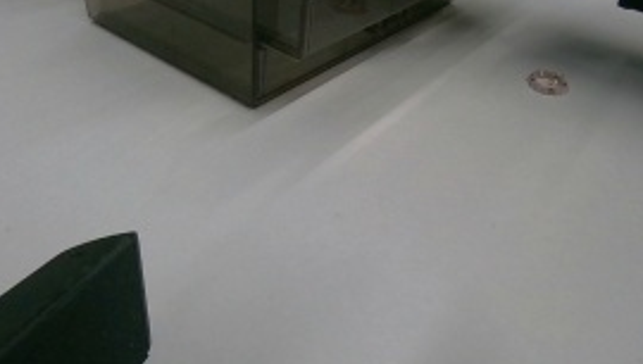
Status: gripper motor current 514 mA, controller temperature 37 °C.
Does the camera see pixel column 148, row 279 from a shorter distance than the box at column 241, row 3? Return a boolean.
true

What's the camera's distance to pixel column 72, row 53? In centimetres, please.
approximately 29.7 centimeters

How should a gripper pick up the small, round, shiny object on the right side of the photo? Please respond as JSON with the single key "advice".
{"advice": "Lower the fingertips close to the surface and pinch the object gently by its outer edges."}

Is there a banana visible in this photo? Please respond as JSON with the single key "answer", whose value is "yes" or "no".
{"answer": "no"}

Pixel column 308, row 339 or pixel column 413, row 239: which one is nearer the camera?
pixel column 308, row 339

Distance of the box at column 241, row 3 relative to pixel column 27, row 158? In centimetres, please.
approximately 11.6 centimeters

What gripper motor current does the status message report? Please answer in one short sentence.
The reported gripper motor current is 514 mA.

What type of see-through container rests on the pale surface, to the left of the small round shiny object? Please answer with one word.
Box

